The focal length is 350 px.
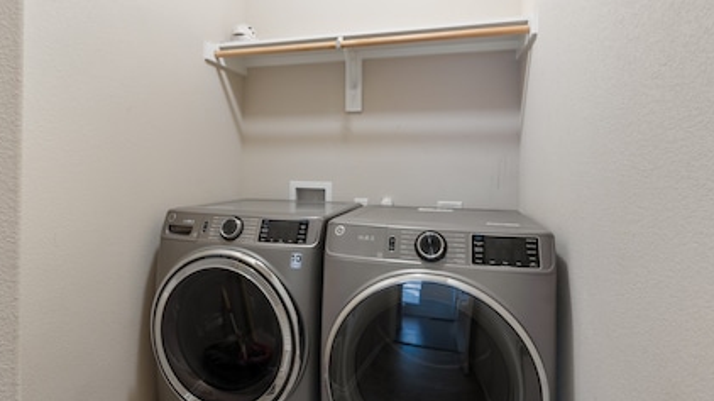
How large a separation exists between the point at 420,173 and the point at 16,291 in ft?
4.99

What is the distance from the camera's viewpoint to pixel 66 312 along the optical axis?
997 millimetres

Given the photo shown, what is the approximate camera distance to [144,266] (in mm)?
1265

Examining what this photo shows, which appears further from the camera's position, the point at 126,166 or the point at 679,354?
the point at 126,166

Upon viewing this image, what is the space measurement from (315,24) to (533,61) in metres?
1.10

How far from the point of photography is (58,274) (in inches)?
38.0

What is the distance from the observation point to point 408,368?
1089 millimetres

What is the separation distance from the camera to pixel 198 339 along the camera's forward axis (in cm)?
123

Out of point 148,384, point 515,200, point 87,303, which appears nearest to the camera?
point 87,303

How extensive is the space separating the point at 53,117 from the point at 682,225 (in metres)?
1.40

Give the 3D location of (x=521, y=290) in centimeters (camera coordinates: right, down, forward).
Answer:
(44, 24, 97)

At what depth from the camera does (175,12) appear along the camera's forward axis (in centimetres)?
136

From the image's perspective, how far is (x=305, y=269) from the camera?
3.69ft

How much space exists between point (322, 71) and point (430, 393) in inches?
59.8

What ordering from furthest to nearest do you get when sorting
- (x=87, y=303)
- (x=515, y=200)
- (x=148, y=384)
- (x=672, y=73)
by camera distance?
(x=515, y=200)
(x=148, y=384)
(x=87, y=303)
(x=672, y=73)

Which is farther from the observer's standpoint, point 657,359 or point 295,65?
point 295,65

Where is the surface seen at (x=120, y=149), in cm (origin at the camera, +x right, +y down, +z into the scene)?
(-82, -18, 114)

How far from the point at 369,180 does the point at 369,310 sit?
2.81 feet

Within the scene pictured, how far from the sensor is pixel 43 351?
94 cm

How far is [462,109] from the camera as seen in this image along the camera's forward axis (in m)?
1.69

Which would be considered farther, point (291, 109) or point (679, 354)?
point (291, 109)

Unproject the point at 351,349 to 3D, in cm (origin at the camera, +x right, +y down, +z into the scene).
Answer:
(-2, 45, 107)

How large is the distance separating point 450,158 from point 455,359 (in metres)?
0.95
